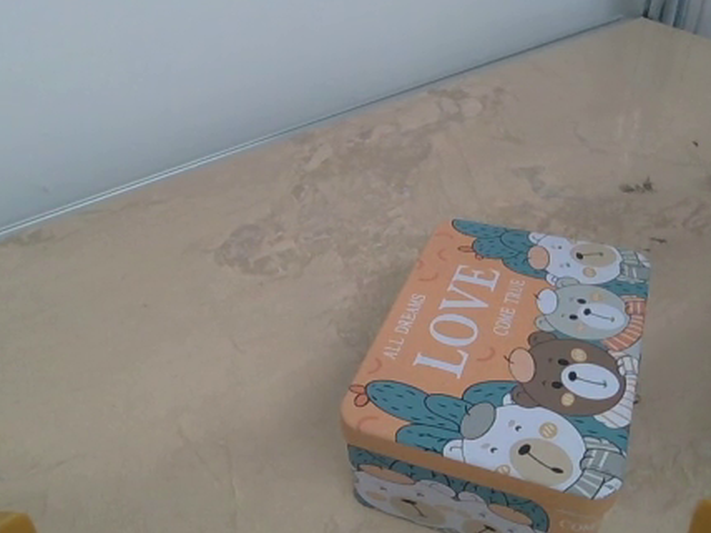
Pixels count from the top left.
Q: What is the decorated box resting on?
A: A tan, worn-looking surface
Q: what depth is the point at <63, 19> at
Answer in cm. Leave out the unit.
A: 57.7
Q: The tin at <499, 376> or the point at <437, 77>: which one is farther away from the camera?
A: point at <437, 77>
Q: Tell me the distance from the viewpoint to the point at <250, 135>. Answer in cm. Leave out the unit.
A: 73.7
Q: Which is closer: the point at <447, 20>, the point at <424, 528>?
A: point at <424, 528>
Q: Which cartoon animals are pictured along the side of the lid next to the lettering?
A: Bears
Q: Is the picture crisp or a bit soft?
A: A bit soft
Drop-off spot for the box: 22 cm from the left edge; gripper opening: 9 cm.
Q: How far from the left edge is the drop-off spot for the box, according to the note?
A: The drop-off spot is 22 cm from the left edge.
